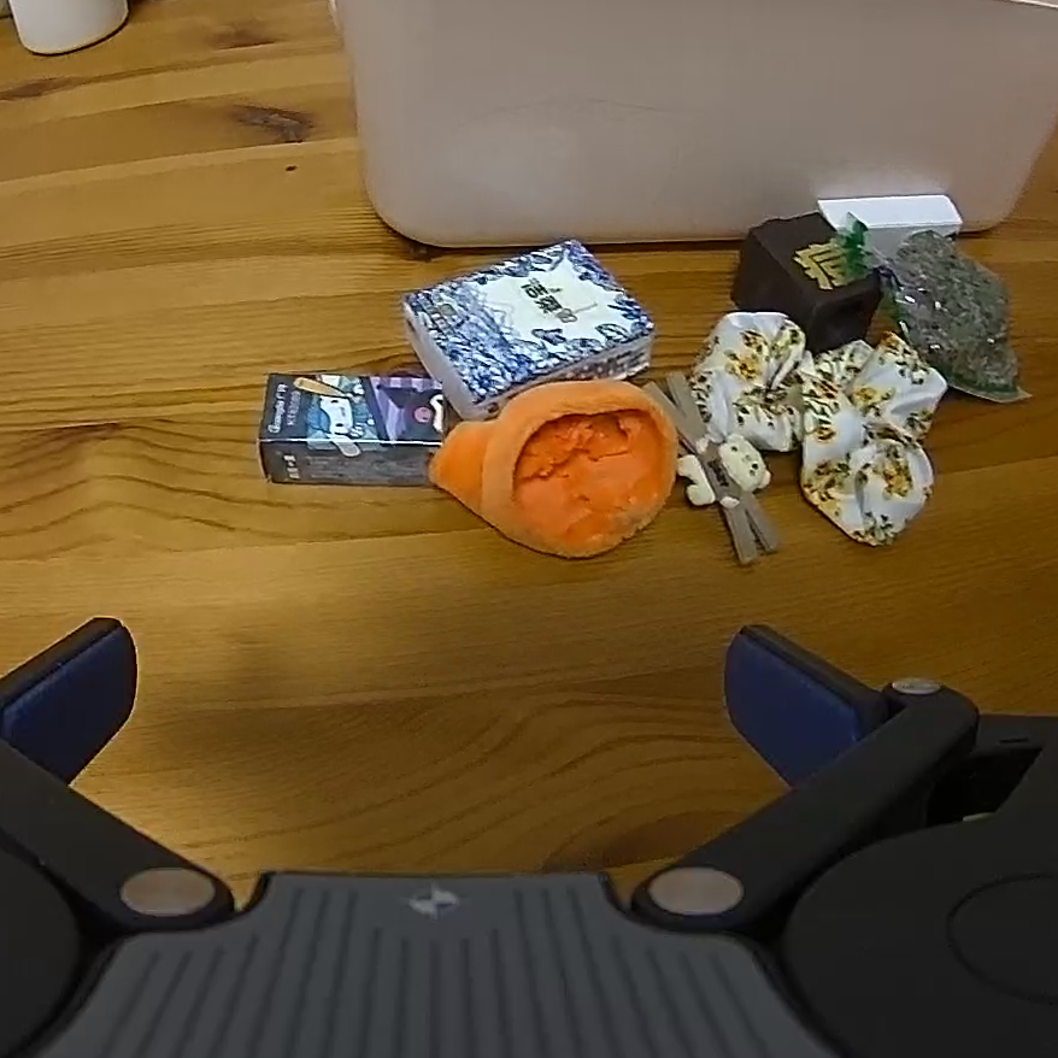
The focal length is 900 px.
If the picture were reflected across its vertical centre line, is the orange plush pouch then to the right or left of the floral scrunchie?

right

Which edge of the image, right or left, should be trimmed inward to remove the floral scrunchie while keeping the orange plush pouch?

right

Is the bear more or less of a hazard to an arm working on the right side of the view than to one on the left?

more

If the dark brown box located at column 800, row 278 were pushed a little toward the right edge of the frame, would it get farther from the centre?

yes

